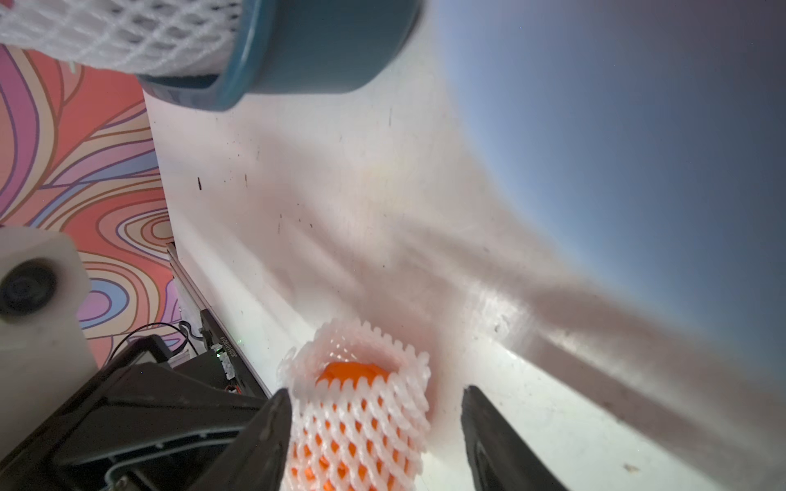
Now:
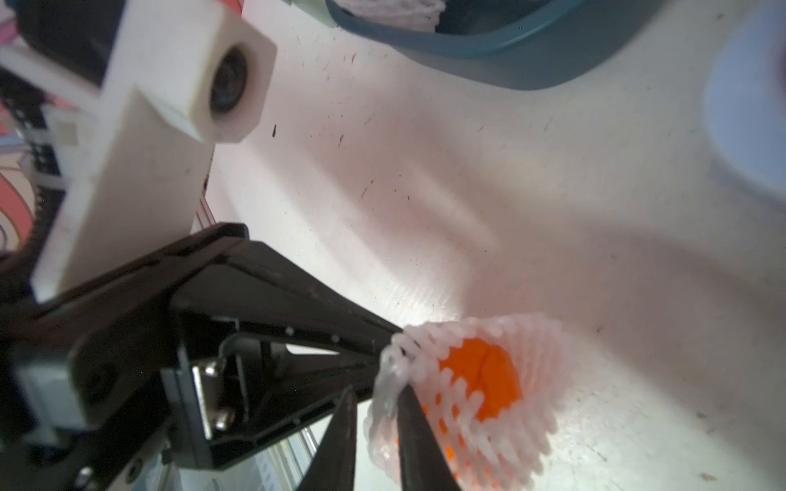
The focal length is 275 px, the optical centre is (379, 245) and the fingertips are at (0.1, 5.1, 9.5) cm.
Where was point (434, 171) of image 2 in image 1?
[321, 192]
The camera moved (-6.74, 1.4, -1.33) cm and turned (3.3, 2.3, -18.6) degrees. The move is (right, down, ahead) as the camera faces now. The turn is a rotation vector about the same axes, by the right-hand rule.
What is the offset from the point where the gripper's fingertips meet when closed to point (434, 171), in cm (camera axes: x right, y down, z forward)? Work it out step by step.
Same point in image 1: (321, 192)
Lens distortion: small
Without the rotation = (321, 192) rotated by (-3.3, -2.3, 18.6) degrees = (328, 190)
Shift in x = 328 - 434 = -106 px
Pixels from centre = 328 - 379 = -51 px
Depth = (focal length * move right - pixels from centre * move ahead) / shift = (275 * (-6.74) - (-51) * (-1.33)) / (-106) = (-1853.5 - 67.83) / (-106) = -1921.33 / (-106) = 18.1 cm
Right of the camera: about 3.6 cm
Down from the camera: about -4.5 cm
From the fingertips = (right, down, depth) - fingertips = (3.6, -4.5, 18.1) - (0.1, 5.1, 9.5) = (3.5, -9.6, 8.6) cm
Between the fingers? no
